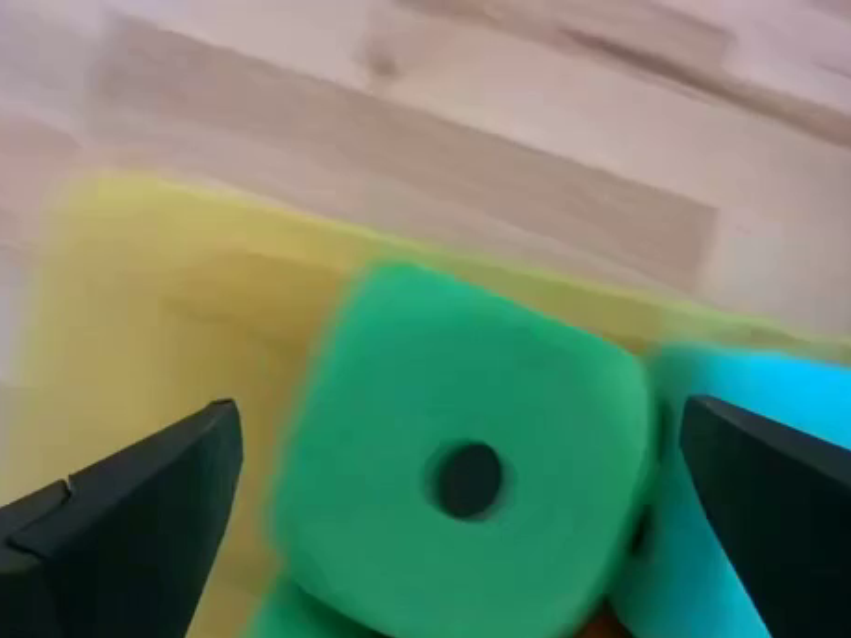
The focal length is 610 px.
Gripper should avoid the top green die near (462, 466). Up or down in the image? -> up
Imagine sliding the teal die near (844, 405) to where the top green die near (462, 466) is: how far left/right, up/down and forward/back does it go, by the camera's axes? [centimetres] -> left: 8.4, down: 1.3 and back: 0.2
